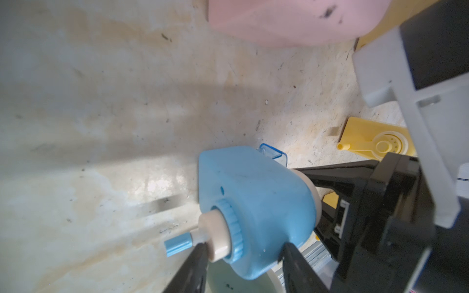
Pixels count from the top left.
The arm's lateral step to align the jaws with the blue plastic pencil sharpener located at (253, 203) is 9 millimeters to the right.
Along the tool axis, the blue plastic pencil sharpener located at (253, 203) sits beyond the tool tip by 7 millimeters.
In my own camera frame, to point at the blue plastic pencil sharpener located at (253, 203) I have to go up.
